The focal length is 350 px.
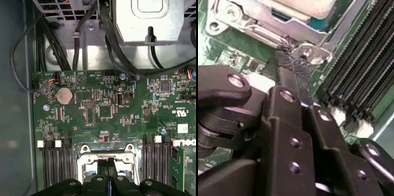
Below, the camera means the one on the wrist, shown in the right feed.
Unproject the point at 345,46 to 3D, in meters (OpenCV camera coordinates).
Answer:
(0.028, -0.029, 0.201)

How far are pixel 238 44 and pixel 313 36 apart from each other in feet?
0.139

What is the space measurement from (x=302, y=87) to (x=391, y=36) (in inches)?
3.19

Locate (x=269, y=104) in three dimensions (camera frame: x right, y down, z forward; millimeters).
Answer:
(-9, 2, 112)

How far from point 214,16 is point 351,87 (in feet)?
0.300

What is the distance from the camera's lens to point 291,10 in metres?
0.182

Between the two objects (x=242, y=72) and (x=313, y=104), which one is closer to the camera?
(x=313, y=104)

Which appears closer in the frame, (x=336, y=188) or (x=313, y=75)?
(x=336, y=188)

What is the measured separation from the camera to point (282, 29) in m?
0.187

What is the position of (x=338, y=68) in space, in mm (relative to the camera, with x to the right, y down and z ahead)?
(24, -18, 206)

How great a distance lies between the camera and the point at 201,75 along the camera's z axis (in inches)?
4.10

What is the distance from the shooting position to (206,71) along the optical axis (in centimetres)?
10.8

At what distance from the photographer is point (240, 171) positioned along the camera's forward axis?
83mm

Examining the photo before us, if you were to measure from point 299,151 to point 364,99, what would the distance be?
5.22 inches

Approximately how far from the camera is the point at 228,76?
11.4 centimetres

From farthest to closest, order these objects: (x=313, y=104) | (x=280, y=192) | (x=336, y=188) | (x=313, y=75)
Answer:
(x=313, y=75) > (x=313, y=104) > (x=336, y=188) > (x=280, y=192)

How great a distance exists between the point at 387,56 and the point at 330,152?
0.388ft

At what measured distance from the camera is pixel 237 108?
11.0 centimetres

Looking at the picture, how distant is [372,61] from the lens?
209 millimetres

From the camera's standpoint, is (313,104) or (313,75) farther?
(313,75)

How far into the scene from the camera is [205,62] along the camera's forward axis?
0.644 ft

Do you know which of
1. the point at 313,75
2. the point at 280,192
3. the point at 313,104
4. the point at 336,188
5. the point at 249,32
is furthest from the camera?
the point at 313,75

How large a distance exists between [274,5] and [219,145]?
0.314ft
